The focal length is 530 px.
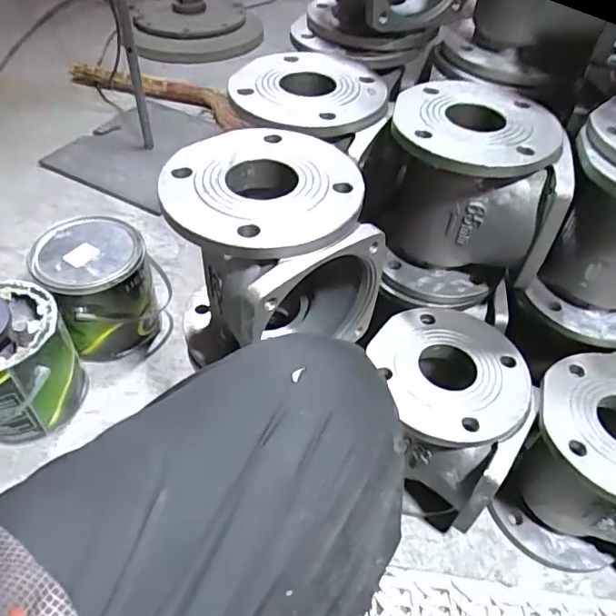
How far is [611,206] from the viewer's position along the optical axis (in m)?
0.538

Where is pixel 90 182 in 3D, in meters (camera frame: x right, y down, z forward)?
(-0.431, -0.249, 1.054)

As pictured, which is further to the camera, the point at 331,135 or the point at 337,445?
the point at 331,135

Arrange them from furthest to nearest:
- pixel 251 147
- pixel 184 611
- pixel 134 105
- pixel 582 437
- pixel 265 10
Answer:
pixel 265 10 → pixel 134 105 → pixel 582 437 → pixel 251 147 → pixel 184 611

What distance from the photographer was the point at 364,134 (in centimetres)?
54.7

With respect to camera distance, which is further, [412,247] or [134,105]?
[134,105]

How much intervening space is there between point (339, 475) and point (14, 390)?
51.5 centimetres

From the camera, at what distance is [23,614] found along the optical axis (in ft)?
0.744

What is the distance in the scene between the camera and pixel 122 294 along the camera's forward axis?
2.440ft

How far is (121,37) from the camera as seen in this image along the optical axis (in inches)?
51.96

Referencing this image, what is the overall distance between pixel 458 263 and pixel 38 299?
52.4 cm

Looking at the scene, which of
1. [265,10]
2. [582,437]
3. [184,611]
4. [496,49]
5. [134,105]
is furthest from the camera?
[265,10]

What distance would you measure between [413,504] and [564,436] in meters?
0.211

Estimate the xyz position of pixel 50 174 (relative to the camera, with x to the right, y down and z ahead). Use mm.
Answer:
(-521, -269, 1077)

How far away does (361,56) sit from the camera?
0.608 meters

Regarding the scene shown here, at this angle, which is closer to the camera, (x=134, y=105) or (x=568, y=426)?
(x=568, y=426)

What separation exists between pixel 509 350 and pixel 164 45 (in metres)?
1.131

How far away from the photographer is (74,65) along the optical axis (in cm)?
124.6

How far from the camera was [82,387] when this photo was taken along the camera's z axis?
775mm

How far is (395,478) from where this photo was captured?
0.310 m

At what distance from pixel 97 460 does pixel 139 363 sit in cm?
52.0

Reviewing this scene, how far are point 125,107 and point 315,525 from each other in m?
1.173

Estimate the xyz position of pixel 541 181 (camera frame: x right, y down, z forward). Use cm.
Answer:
(23.4, -12.7, 53.5)
